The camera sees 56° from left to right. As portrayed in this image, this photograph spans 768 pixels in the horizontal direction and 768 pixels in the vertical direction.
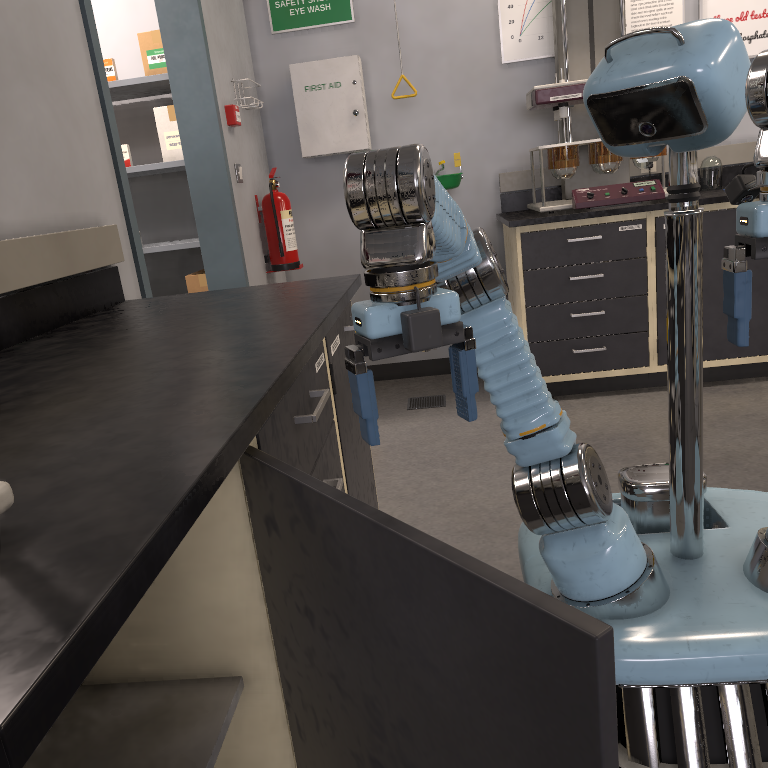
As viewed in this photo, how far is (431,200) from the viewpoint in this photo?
64.5 cm

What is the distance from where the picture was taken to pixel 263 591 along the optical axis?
0.95m

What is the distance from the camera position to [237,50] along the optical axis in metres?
3.53

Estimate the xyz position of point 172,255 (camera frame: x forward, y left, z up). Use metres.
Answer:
(4.129, 1.222, 0.742)

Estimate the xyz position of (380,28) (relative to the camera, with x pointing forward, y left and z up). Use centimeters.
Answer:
(372.3, 1.8, 185.2)

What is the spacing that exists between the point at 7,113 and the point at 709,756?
1778 mm

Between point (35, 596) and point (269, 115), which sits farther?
point (269, 115)

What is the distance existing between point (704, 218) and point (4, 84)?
2795 millimetres

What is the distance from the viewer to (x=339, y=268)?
4.08m

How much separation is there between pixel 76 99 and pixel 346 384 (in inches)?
41.00

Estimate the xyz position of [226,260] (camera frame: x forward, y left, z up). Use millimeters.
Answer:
(3209, 707, 554)

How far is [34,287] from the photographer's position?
1589mm

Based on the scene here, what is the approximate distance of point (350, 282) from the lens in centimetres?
180.0

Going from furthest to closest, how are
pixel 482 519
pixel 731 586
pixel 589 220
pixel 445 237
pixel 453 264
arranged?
1. pixel 589 220
2. pixel 482 519
3. pixel 731 586
4. pixel 453 264
5. pixel 445 237

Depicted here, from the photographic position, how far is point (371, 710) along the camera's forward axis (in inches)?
29.51

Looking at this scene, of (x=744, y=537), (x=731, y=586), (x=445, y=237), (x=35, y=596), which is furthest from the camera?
(x=744, y=537)

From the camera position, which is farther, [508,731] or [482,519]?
[482,519]

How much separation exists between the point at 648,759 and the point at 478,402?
8.720 feet

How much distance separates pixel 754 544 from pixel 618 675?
0.30m

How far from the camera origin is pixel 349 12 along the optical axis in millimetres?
3701

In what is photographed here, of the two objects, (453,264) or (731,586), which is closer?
(453,264)

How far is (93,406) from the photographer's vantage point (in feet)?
2.97

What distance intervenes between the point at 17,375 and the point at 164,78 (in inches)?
107.96
